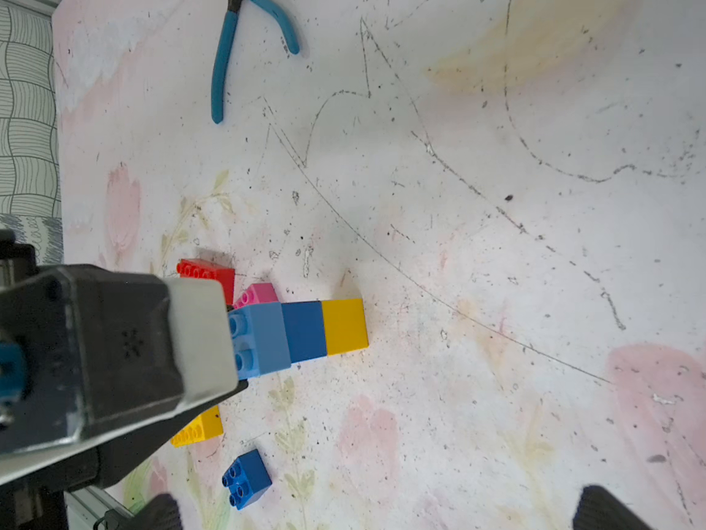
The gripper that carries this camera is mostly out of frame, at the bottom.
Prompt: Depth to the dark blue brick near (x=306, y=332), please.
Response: approximately 23.1 cm

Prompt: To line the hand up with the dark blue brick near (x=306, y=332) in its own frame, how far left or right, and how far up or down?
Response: left: 3.9 cm and down: 4.0 cm

